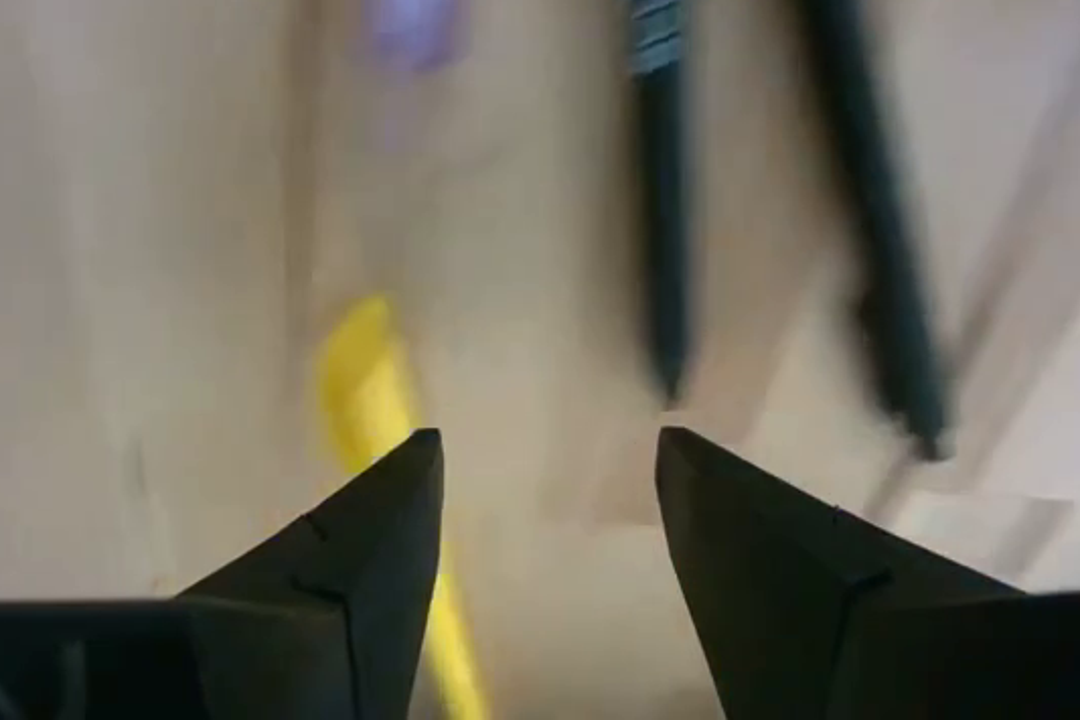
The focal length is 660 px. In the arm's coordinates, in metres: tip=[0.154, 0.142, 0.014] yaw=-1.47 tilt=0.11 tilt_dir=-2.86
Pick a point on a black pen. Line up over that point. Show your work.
Black pen: pixel (661, 171)
Spot straight below the gripper: (556, 397)
Error right in the image ≈ 0.015 m
Error up in the image ≈ 0.044 m
Image right, in the arm's axes = (cos(yaw), sin(yaw)) = (cos(-1.47), sin(-1.47)) = (0.101, -0.995)
Image up, in the arm's axes = (-sin(yaw), cos(yaw)) = (0.995, 0.101)
Move = error right × image right + error up × image up = 0.015 × (0.101, -0.995) + 0.044 × (0.995, 0.101) = (0.045, -0.010) m
Goal = tip + move = (0.154, 0.142) + (0.045, -0.010) = (0.199, 0.132) m
Length of the move = √(0.045² + (-0.010)²) = 0.046 m
Lined up before the move (within 0.02 m)? 0.046 ≥ 0.02, so no
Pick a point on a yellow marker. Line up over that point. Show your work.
Yellow marker: pixel (365, 384)
Spot straight below the gripper: (556, 397)
Error right in the image ≈ -0.037 m
Error up in the image ≈ 0.006 m
Image right, in the arm's axes = (cos(yaw), sin(yaw)) = (cos(-1.47), sin(-1.47)) = (0.101, -0.995)
Image up, in the arm's axes = (-sin(yaw), cos(yaw)) = (0.995, 0.101)
Move = error right × image right + error up × image up = -0.037 × (0.101, -0.995) + 0.006 × (0.995, 0.101) = (0.002, 0.037) m
Goal = tip + move = (0.154, 0.142) + (0.002, 0.037) = (0.156, 0.179) m
Length of the move = √(0.002² + 0.037²) = 0.037 m
Lined up before the move (within 0.02 m)? 0.037 ≥ 0.02, so no
